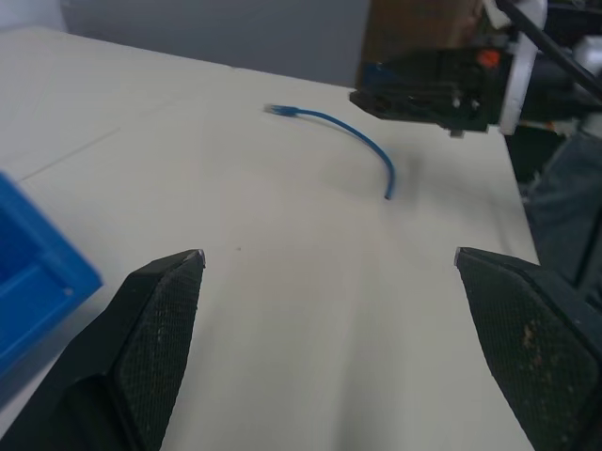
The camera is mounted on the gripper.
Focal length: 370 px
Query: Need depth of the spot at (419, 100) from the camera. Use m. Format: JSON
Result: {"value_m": 0.244}
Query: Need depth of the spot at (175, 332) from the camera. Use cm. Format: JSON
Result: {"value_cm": 7.9}
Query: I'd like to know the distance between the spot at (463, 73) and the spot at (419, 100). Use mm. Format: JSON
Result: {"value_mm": 30}
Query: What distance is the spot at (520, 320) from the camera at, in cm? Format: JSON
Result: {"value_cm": 7.3}
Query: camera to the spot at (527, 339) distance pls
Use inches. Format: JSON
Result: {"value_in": 2.8}
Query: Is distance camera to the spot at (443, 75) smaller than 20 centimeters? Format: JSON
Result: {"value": false}
